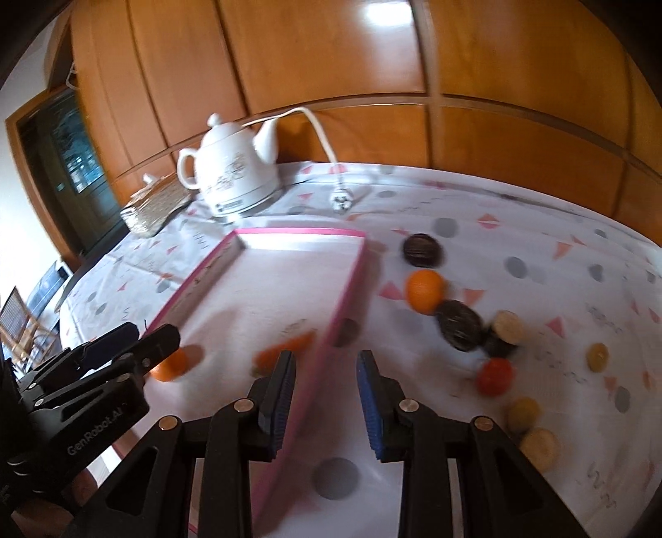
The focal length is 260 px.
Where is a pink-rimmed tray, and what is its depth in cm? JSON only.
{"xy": [267, 286], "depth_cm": 27.3}
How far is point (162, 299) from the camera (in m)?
0.309
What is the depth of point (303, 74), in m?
0.341
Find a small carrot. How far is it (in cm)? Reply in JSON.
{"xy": [265, 359], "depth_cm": 20.2}
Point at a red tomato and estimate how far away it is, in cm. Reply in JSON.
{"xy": [495, 376], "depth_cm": 14.4}
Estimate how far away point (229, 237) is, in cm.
32.1
